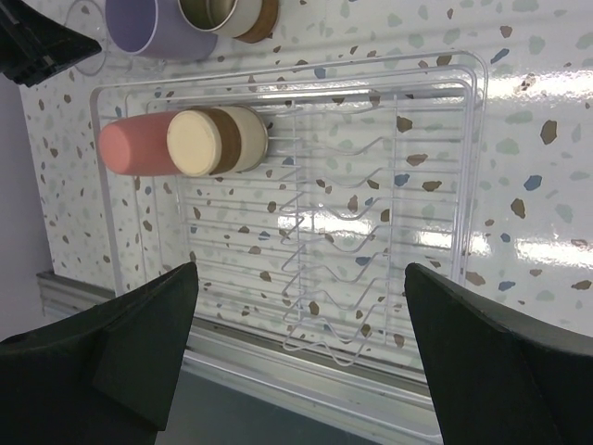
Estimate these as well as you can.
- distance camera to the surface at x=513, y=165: 33.6 centimetres
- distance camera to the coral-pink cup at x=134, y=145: 37.1 centimetres
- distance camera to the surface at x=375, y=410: 45.9 centimetres
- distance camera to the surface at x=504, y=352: 7.5 centimetres
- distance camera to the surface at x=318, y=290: 46.1 centimetres
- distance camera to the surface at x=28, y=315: 74.4 centimetres
